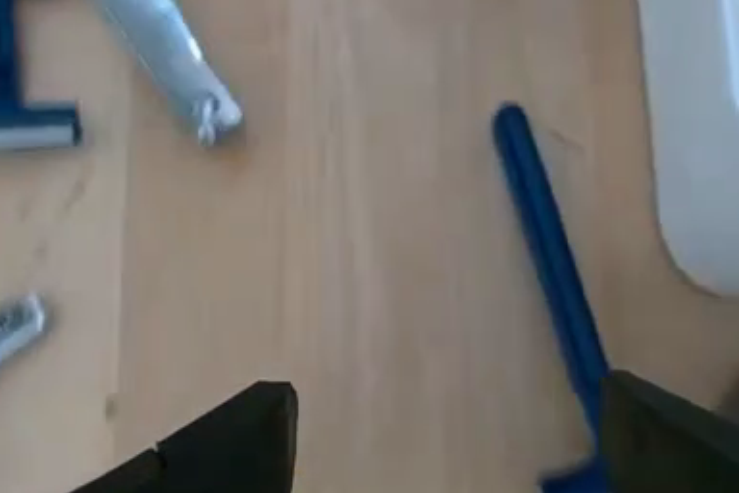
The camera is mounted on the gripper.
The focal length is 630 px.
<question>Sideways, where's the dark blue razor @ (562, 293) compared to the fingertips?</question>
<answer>1.5 in right, more or less.</answer>
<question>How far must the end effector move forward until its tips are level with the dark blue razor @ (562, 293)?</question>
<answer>Close to 2.7 in.</answer>
